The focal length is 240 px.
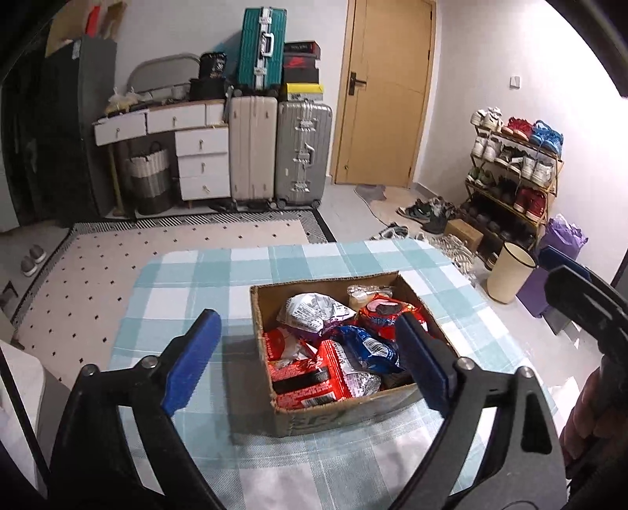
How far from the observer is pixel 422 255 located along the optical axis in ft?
2.20

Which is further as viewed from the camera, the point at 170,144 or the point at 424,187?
the point at 424,187

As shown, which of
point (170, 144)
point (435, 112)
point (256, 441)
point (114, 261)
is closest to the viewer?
point (256, 441)

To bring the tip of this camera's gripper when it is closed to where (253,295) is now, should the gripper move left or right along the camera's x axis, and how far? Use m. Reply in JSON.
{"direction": "left", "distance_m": 0.073}

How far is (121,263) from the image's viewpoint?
1.27 m

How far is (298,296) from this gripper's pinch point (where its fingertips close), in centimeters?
21.0

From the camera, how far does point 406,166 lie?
2.85m

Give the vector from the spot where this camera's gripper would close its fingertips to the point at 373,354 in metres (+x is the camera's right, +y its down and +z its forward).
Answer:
(0.076, 0.091, 0.126)

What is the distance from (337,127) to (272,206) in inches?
46.71

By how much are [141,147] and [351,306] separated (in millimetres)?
2338

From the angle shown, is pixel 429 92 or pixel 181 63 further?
pixel 429 92

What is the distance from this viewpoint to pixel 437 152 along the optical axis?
98.70 inches

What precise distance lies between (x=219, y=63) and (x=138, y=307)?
1.81m

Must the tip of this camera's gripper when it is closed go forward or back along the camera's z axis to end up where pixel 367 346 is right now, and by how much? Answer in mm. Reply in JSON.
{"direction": "forward", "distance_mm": 142}

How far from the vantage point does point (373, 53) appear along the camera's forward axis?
6.275 feet

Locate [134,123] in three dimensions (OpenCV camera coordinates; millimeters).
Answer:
(-1317, -938, 1299)

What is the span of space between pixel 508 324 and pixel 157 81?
3.21m

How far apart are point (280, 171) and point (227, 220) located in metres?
0.59

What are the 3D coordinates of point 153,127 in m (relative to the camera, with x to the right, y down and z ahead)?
(-1.176, -0.910, 1.394)

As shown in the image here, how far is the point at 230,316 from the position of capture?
16.89 inches

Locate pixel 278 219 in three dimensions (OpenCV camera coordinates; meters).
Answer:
(-0.243, -0.220, 1.946)

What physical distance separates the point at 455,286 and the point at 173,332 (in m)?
0.67

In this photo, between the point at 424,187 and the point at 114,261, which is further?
the point at 424,187

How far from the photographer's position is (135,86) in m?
1.30

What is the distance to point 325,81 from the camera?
6.758ft

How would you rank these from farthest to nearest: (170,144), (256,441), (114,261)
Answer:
1. (170,144)
2. (114,261)
3. (256,441)

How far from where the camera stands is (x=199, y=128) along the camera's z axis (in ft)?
5.08
